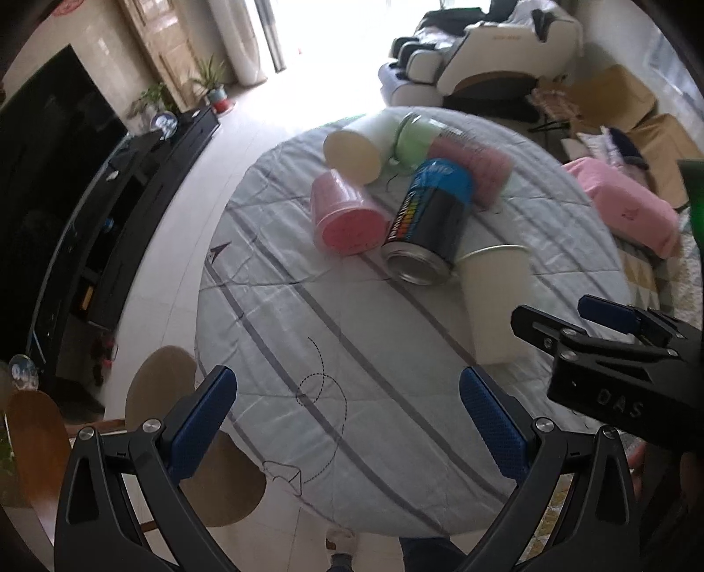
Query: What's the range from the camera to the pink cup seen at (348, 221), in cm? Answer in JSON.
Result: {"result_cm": 22.8}
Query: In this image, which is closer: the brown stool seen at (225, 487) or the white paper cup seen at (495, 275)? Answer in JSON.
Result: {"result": "white paper cup"}
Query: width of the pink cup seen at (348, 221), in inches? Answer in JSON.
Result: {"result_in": 3.3}
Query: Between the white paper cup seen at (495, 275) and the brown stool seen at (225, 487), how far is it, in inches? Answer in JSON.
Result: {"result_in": 22.6}
